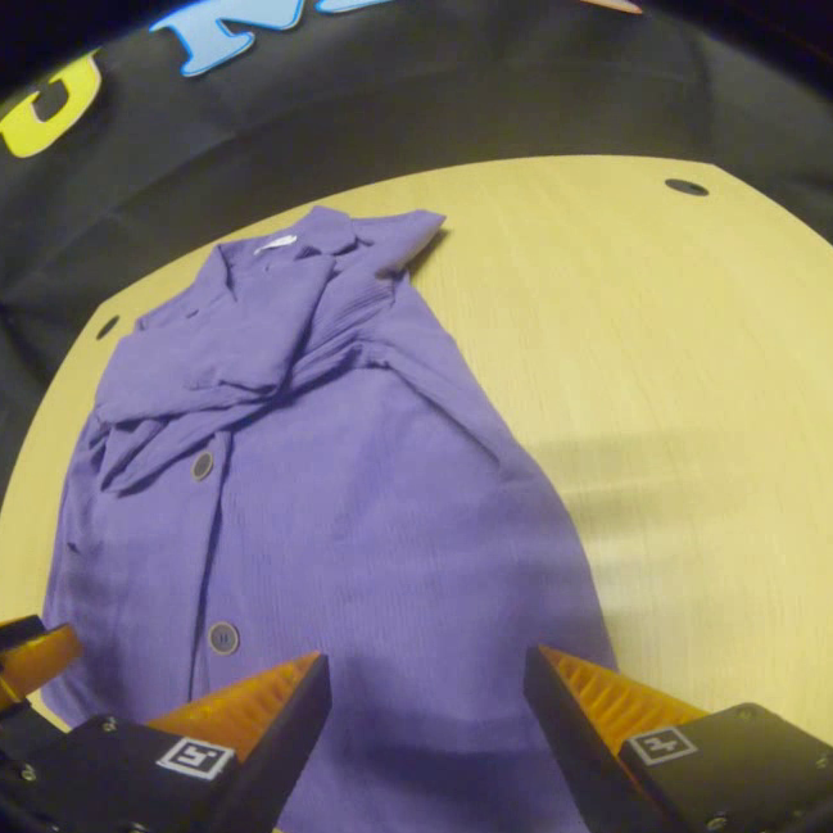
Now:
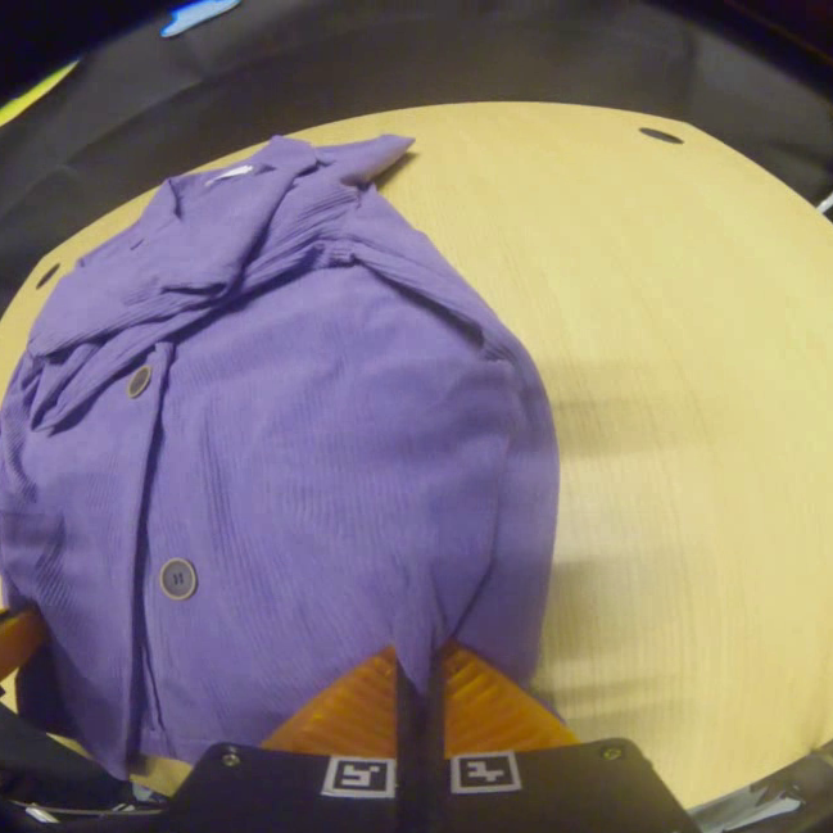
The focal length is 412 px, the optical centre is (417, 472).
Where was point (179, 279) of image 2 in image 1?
[234, 374]
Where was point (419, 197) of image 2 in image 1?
[448, 281]
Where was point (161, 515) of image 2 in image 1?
[223, 584]
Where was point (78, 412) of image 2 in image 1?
[145, 482]
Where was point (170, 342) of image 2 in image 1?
[228, 431]
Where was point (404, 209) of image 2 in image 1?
[435, 301]
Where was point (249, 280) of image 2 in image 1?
[296, 379]
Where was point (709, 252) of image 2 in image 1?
[723, 333]
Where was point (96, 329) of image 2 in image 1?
[162, 409]
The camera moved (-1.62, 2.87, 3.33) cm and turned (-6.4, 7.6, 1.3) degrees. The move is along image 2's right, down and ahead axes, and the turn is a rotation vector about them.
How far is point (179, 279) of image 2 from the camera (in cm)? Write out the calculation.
In image 1: (234, 374)
Lens distortion: too large to triangulate
Depth by eye ≈ 17.5 cm
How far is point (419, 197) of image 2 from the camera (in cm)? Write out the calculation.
In image 1: (448, 281)
Lens distortion: too large to triangulate
Depth by eye ≈ 22.6 cm
